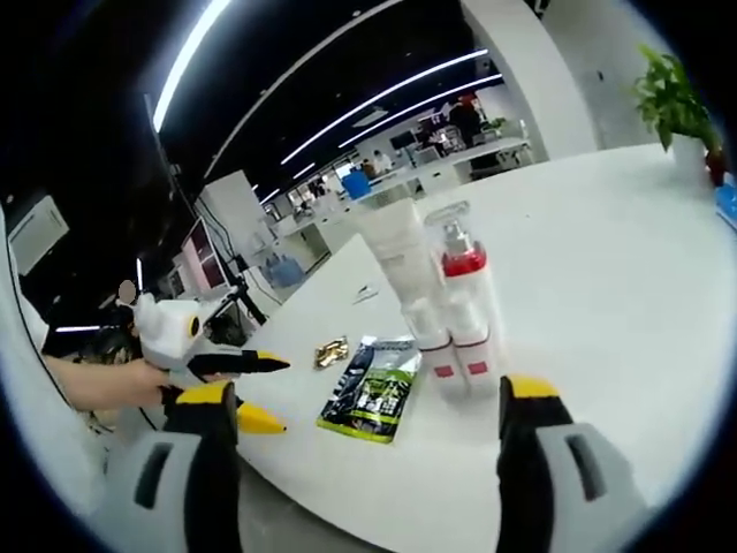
Point (x=511, y=281) is more remote from the camera than point (x=461, y=302) by 5.9 in.
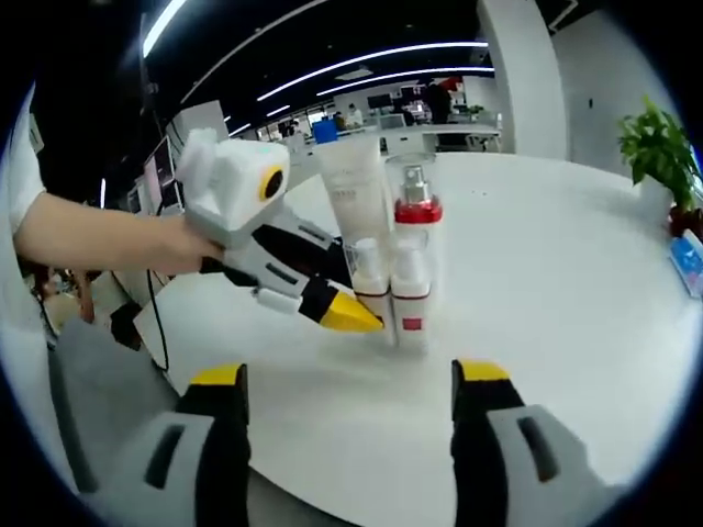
Point (x=307, y=116) is more remote from the camera than point (x=171, y=228) by 173.2 in.
